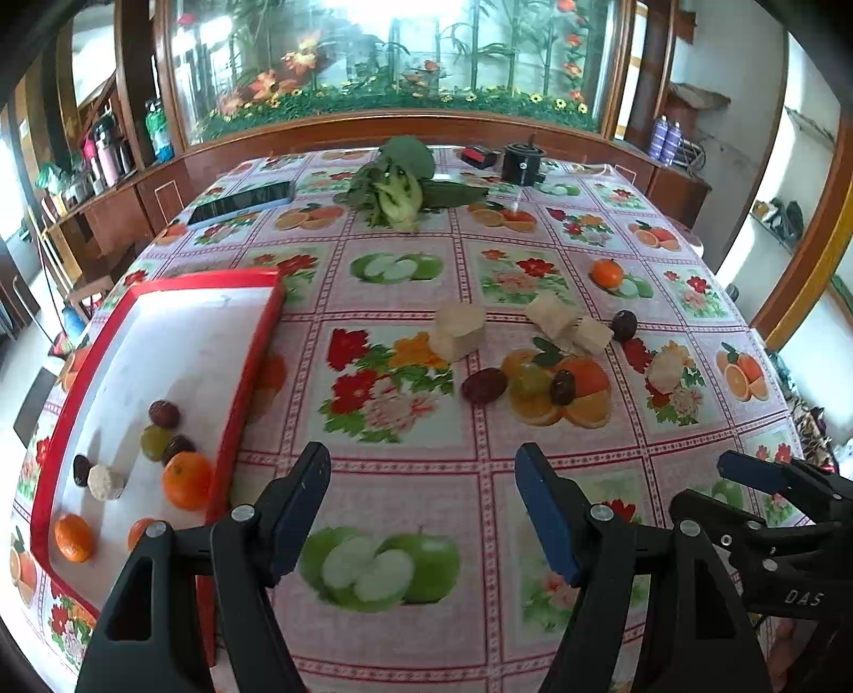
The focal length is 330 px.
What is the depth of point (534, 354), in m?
0.24
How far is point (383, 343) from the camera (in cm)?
24.0
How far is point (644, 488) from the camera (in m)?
0.17
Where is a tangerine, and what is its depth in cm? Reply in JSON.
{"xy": [608, 272], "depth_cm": 28.1}
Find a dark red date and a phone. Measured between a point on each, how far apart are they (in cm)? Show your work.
Dark red date: at (484, 384), depth: about 20.2 cm
Phone: at (243, 203), depth: about 38.0 cm
Difference across the image: about 38.0 cm
Depth difference = 38.0 - 20.2 = 17.8 cm
Total distance = sqrt(difference across the image^2 + depth difference^2) = sqrt(38.0^2 + 17.8^2) = 42.0 cm
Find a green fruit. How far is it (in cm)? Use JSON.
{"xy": [155, 443], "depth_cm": 15.9}
